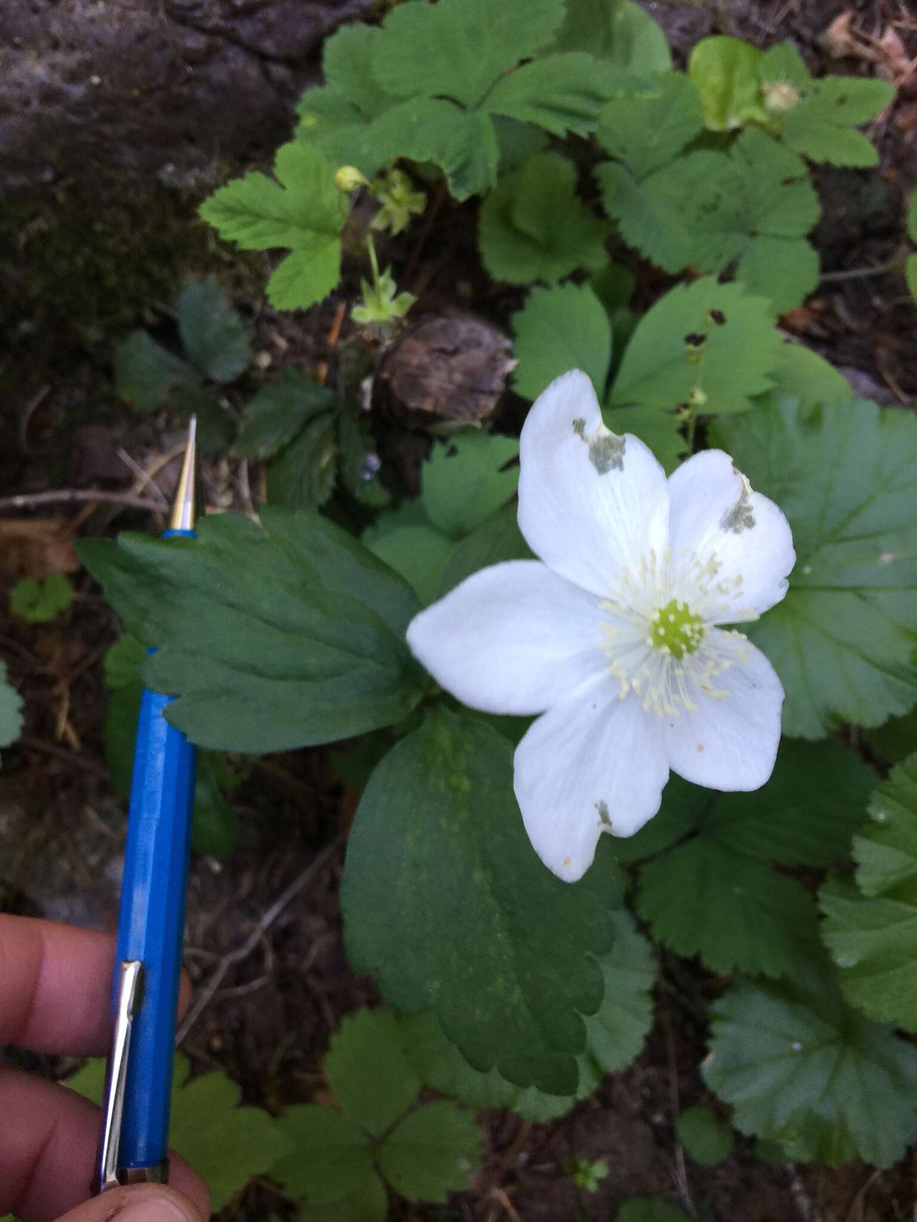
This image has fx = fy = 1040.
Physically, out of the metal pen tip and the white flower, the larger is the white flower.
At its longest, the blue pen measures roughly 12.4 centimetres.
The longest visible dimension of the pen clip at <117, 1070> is 3.7 centimetres.
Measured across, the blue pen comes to 1.0 centimetres.
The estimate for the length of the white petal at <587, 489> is 3.4 centimetres.
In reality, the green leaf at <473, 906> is 4.5 centimetres wide.
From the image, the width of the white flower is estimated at 5.5 centimetres.
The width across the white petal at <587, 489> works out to 2.3 centimetres.
